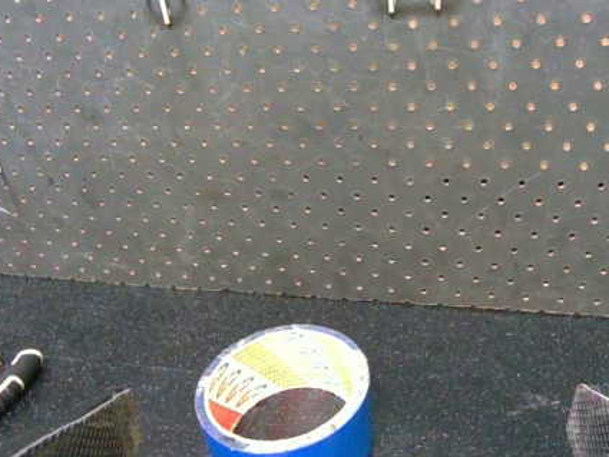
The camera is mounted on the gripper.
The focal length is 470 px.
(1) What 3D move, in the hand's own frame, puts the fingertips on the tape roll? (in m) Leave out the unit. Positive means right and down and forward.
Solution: [-0.050, 0.152, 0.148]
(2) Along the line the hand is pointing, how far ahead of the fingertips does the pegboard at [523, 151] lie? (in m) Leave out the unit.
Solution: 0.236
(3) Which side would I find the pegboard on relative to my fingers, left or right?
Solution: right
